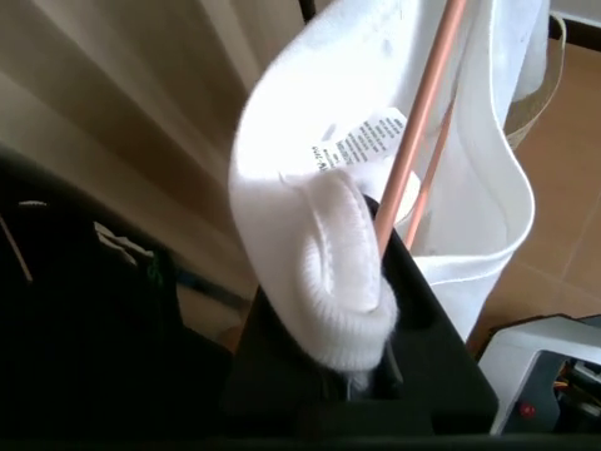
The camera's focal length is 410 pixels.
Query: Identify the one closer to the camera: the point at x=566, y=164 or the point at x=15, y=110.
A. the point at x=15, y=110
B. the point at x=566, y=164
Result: A
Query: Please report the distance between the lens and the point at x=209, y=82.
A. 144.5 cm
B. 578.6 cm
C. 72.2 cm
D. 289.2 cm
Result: C
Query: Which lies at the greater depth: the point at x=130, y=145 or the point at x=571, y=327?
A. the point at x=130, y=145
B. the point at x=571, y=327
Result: B
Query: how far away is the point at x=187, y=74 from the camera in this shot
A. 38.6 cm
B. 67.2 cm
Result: B
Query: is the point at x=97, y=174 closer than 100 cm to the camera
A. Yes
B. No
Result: A
